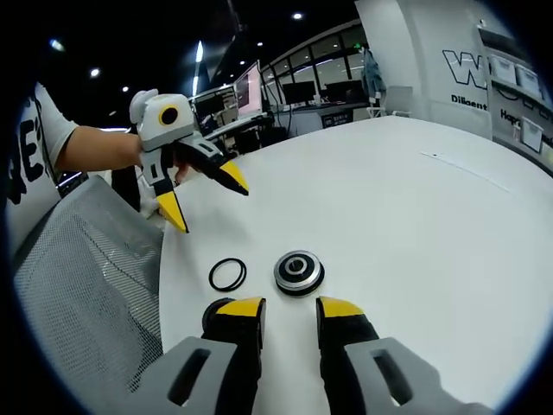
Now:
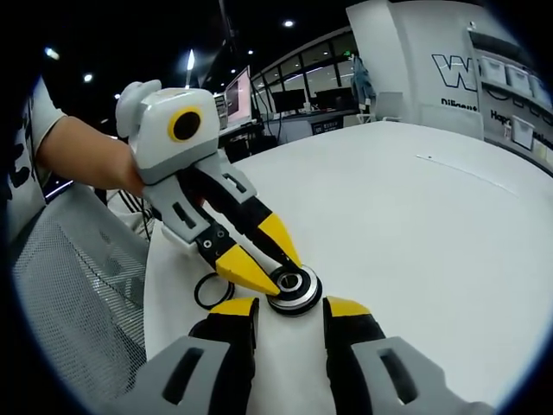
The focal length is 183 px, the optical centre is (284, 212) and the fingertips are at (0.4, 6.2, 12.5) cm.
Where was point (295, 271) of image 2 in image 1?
[301, 256]
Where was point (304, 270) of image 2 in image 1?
[309, 256]
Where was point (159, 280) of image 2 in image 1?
[174, 267]
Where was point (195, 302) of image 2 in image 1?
[210, 285]
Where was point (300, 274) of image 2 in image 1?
[305, 259]
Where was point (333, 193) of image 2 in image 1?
[339, 188]
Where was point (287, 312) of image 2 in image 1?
[292, 292]
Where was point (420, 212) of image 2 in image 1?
[421, 209]
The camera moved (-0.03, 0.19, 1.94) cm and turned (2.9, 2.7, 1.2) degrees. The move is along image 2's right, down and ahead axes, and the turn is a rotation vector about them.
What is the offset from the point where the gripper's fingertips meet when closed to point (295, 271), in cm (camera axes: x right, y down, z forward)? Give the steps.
In image 1: (301, 256)
Lens distortion: small
Without the rotation = (301, 256) rotated by (-2.9, -2.7, -1.2) degrees = (294, 265)
Parallax in y = 265 − 271 = -6 px, too small to triangulate
Estimated depth ≈ 13.8 cm
Right of the camera ≈ 0.8 cm
Down from the camera ≈ 4.6 cm
Offset = (right, down, depth) − fingertips = (0.8, 4.6, 13.8) − (0.4, 6.2, 12.5) = (0.4, -1.6, 1.3) cm
Between the fingers? maybe
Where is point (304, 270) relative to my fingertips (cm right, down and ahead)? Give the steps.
In image 1: (309, 256)
Lens distortion: small
Without the rotation = (309, 256) rotated by (-2.9, -2.7, -1.2) degrees = (302, 265)
Parallax in y = 265 − 270 = -5 px, too small to triangulate
Estimated depth ≈ 13.8 cm
Right of the camera ≈ 1.6 cm
Down from the camera ≈ 4.6 cm
Offset = (right, down, depth) − fingertips = (1.6, 4.6, 13.8) − (0.4, 6.2, 12.5) = (1.2, -1.6, 1.3) cm
Between the fingers? maybe
